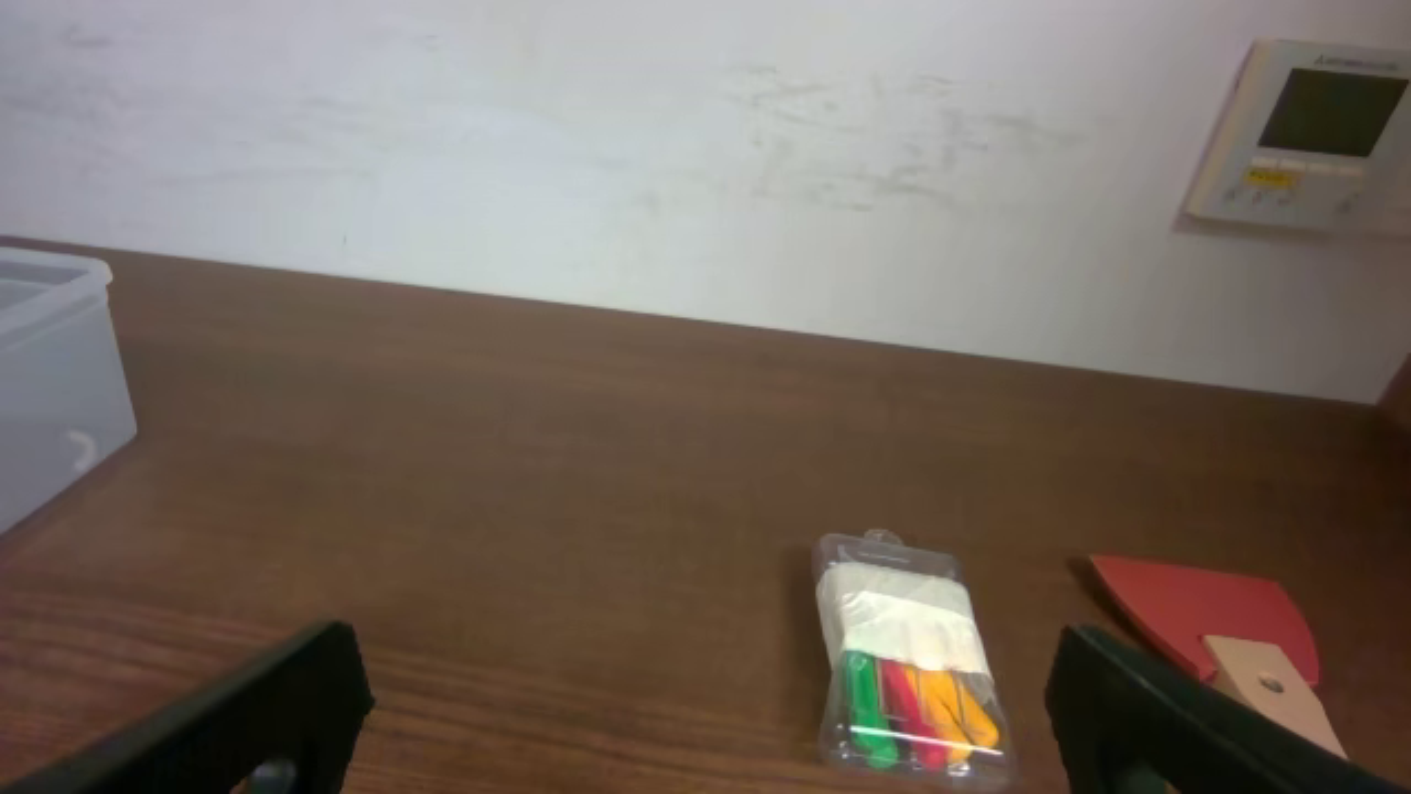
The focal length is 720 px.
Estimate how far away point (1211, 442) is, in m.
0.530
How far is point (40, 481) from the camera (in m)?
0.341
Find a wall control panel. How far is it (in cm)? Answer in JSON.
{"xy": [1306, 135], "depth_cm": 51.3}
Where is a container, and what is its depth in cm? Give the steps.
Location: (47, 376)
Opposite edges: (68, 256), (68, 486)
Size in the image = 486 - 256 = 230 px
True size: about 11.5 cm
Distance = focal length * true size / size in the image = 720 * 11.5 / 230 = 36.0 cm
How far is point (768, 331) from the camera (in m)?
0.623
